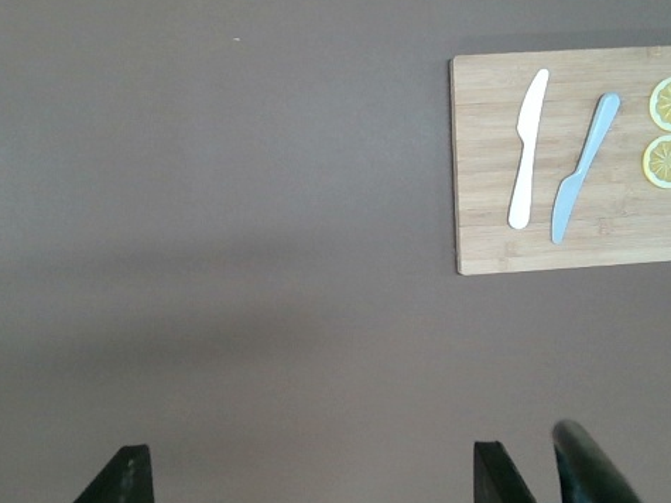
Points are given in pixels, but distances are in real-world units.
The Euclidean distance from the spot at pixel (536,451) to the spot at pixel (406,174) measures 365mm.
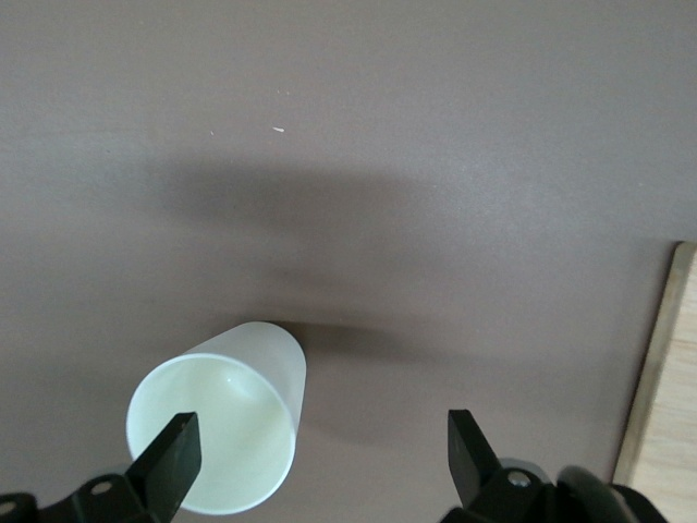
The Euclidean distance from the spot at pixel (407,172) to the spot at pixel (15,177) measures 237mm.
